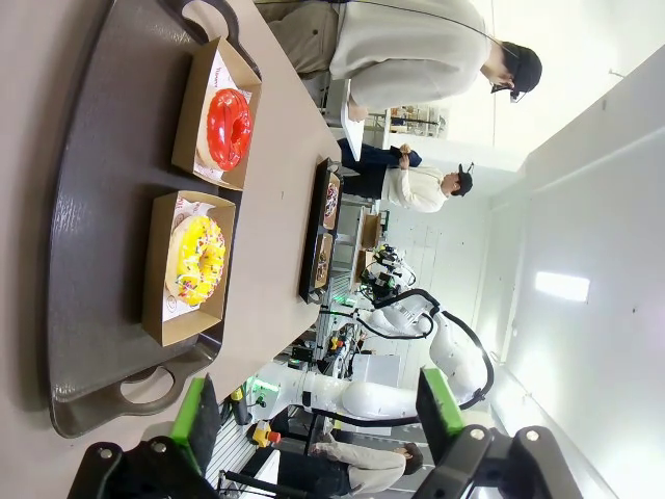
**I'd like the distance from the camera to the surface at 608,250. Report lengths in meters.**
2.290 meters.

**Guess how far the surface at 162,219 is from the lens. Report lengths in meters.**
0.320 meters or so.

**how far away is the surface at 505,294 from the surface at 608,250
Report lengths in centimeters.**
Roughly 236.0 centimeters in a straight line.

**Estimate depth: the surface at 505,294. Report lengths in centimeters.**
457.4 centimeters or so.

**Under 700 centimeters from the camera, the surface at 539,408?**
Yes.

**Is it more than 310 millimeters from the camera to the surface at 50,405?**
No.

